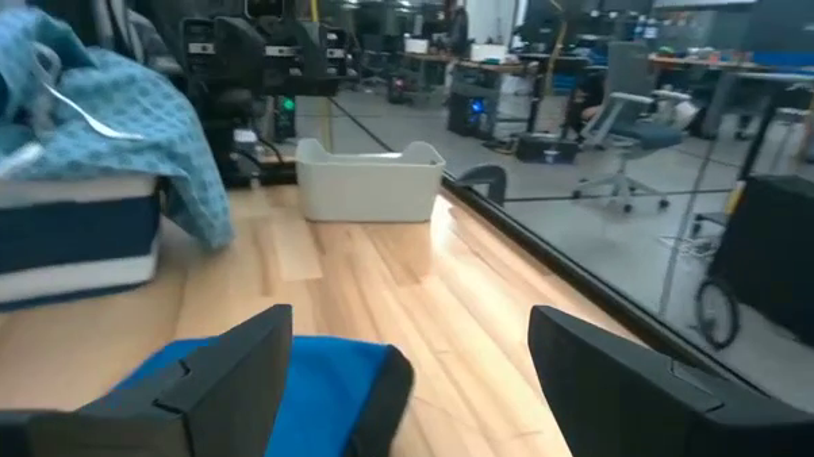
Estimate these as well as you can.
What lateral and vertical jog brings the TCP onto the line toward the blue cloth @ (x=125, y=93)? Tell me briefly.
22.9 centimetres to the left and 4.8 centimetres up to line up with the blue cloth @ (x=125, y=93).
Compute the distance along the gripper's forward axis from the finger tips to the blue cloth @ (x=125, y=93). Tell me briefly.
About 30.0 centimetres.
